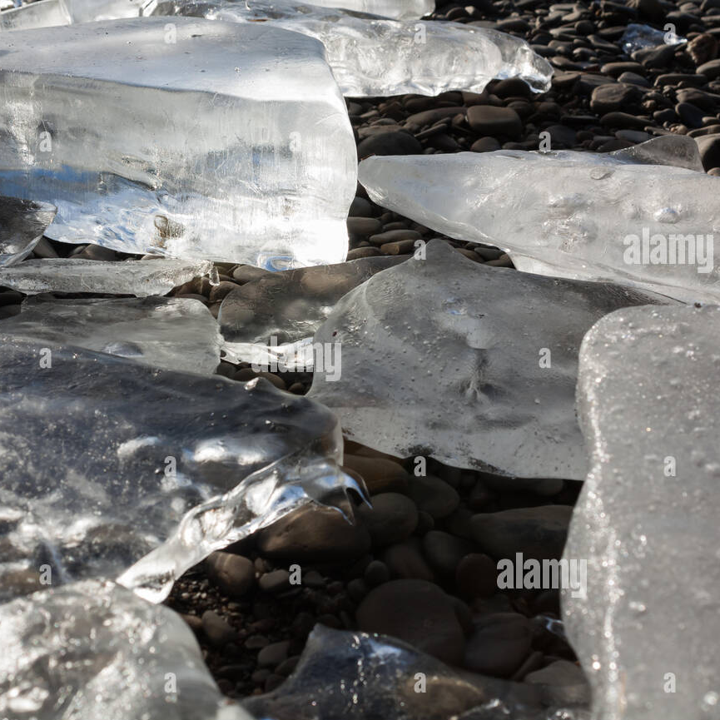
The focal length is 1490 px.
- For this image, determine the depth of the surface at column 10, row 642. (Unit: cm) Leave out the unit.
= 83.7
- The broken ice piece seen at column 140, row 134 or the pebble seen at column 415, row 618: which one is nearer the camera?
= pebble
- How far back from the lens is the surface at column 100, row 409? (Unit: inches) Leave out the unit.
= 39.1
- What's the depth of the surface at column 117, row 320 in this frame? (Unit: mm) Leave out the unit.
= 1176
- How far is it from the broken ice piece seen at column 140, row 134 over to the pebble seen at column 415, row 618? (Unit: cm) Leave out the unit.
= 51.5
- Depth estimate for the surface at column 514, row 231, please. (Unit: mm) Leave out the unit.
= 1222
